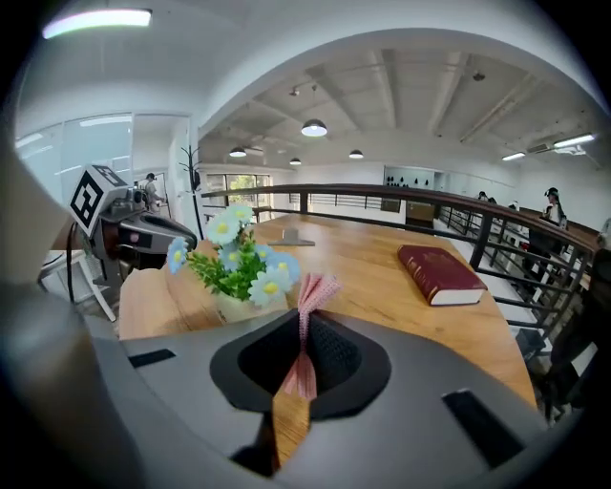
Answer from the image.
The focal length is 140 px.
**Pixel (387, 273) and pixel (352, 334): which of them is farther from the lens?**
pixel (387, 273)

**Pixel (192, 160) and pixel (312, 108): which of them is farther from the lens?**
pixel (312, 108)

**Pixel (305, 252) and pixel (308, 353): which of them is farther from the lens?**
pixel (305, 252)

**What's the z-distance of pixel (224, 223) from the camera, in millimetres? Just the number.**
144

